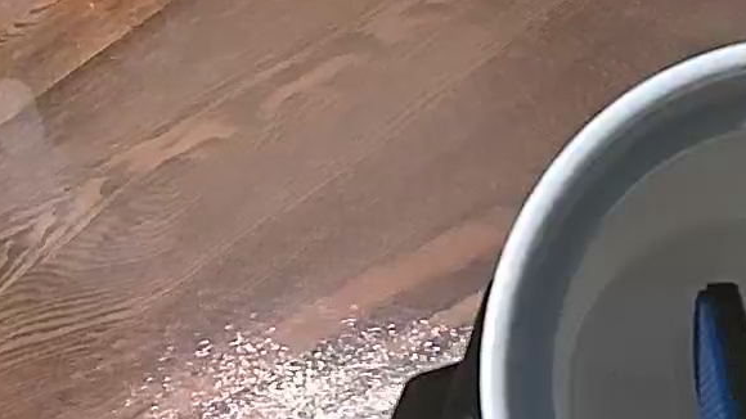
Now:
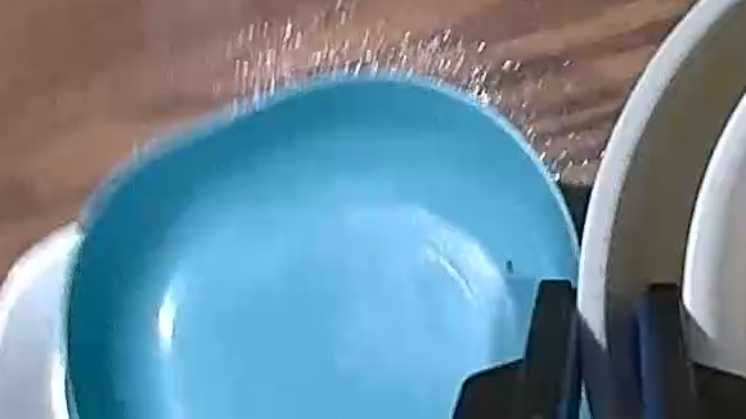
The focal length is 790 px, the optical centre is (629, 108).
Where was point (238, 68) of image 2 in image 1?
[146, 418]
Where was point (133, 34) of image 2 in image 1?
[60, 393]
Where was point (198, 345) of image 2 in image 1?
out of view
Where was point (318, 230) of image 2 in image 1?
out of view
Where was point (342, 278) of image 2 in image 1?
out of view
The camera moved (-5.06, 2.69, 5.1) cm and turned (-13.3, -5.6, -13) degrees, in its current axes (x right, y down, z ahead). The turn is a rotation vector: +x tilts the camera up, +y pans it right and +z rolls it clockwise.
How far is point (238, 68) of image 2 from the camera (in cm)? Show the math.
Same point in image 1: (146, 418)
Lens distortion: too large to triangulate
Depth ≈ 20.9 cm
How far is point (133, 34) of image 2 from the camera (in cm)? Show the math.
Same point in image 1: (60, 393)
Lens distortion: too large to triangulate
Depth ≈ 21.9 cm
